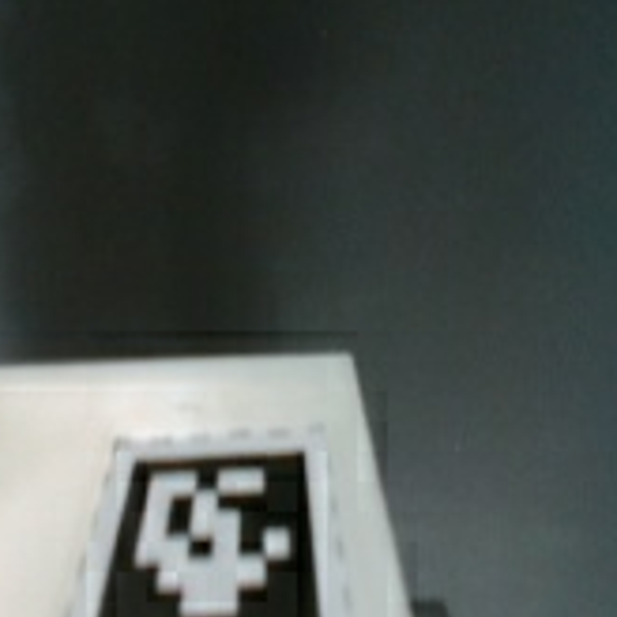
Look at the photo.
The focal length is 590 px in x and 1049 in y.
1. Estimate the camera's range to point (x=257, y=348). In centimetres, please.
13.9 centimetres.
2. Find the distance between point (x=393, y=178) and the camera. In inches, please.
5.3 inches.
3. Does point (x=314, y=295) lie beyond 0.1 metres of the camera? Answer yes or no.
Yes.
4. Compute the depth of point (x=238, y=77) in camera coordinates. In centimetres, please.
12.9 centimetres.
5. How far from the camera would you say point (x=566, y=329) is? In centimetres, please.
14.3 centimetres.
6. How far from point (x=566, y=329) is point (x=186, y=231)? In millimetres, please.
89 millimetres.
